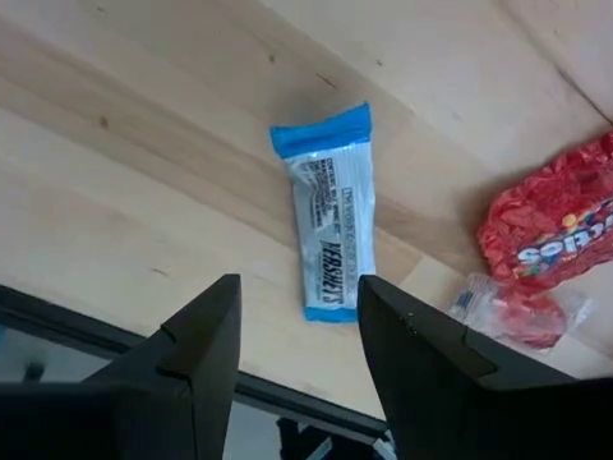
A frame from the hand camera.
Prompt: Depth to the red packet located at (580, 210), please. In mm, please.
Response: 175

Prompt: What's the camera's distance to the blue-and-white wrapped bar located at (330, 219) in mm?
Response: 151

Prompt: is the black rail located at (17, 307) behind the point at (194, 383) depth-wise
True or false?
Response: True.

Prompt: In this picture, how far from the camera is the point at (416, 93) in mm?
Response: 147

